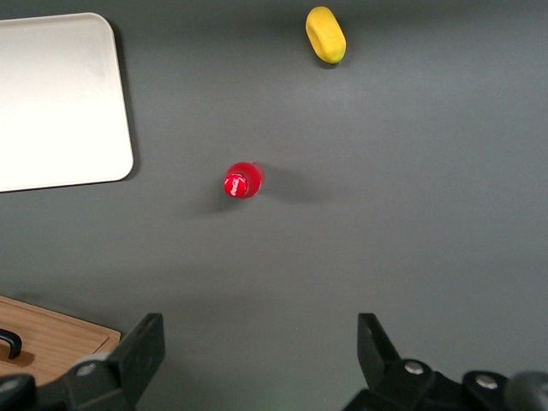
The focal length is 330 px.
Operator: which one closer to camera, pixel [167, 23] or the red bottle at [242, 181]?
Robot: red bottle at [242, 181]
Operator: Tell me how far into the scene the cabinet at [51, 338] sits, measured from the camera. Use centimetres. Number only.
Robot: 54.7
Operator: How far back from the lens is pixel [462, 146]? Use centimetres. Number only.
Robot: 56.7
